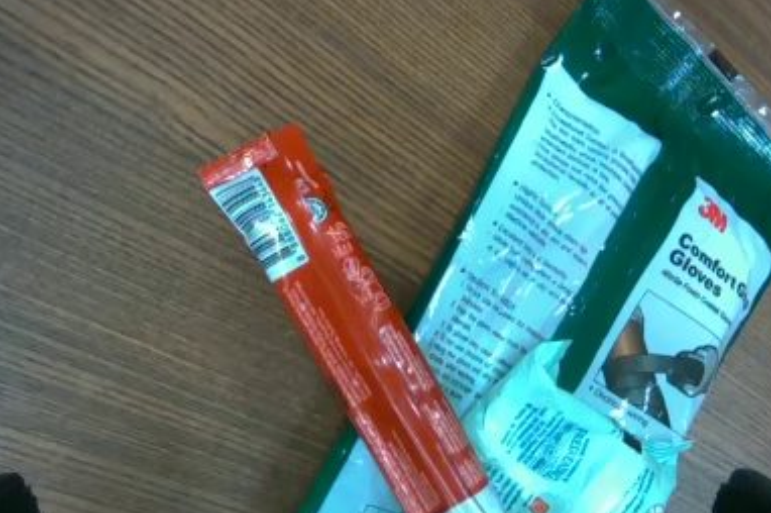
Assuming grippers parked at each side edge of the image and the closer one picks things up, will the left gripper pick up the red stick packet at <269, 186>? Yes
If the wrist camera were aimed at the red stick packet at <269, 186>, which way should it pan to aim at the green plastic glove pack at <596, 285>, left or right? Right
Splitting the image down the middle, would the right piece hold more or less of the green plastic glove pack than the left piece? More
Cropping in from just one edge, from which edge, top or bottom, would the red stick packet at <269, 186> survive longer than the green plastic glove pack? Bottom
